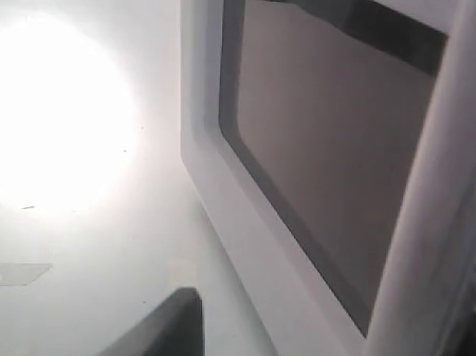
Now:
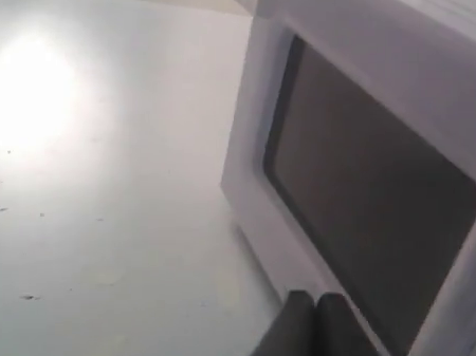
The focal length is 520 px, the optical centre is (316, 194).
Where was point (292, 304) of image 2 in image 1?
on the gripper
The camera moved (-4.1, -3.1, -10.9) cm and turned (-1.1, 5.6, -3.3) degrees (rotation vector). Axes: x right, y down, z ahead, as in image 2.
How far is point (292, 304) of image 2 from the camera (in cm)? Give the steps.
Same point in image 1: it moves with the camera, so can't triangulate
Depth ≈ 10.9 cm
